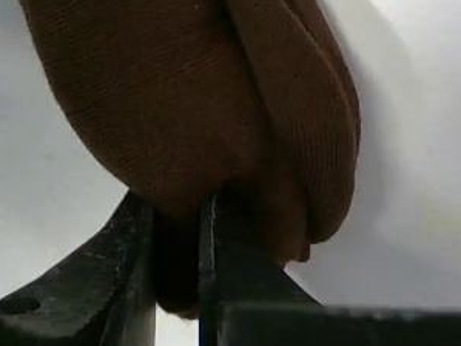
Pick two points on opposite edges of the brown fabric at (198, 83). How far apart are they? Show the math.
True size ≈ 6.1 cm
Edge pixels: (84, 141), (324, 21)
Apparent size = sqrt((324 - 84)^2 + (141 - 21)^2) = 268 px
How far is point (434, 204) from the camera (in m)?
0.146
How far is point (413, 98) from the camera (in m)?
0.141
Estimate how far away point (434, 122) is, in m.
0.141
